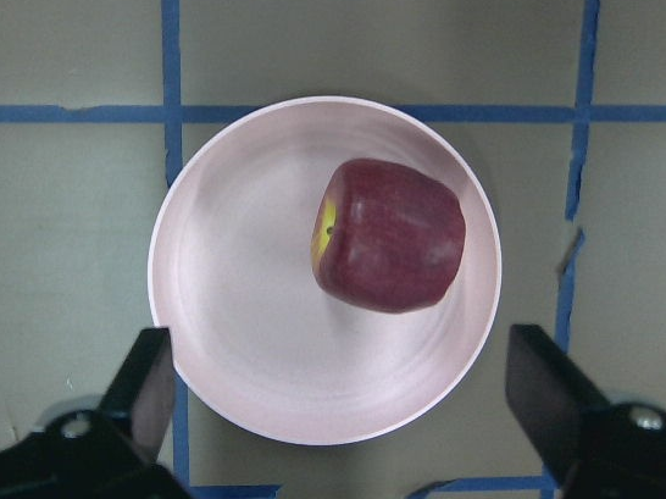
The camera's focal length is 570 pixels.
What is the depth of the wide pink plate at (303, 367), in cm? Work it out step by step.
True span ≈ 19.6 cm
Edge pixels: (253, 114), (397, 426)
Apparent span = √((397 − 253)² + (426 − 114)²) = 344 px
Distance from the camera = focal length × true span ÷ apparent span = 570 × 19.6 ÷ 344 = 32.5 cm
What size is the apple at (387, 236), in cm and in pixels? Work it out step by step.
True span ≈ 7.7 cm
Edge pixels: (316, 219), (461, 255)
Apparent span = √((461 − 316)² + (255 − 219)²) = 149 px
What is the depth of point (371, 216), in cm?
25.9
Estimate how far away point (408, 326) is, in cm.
34.5
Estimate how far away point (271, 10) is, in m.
0.316
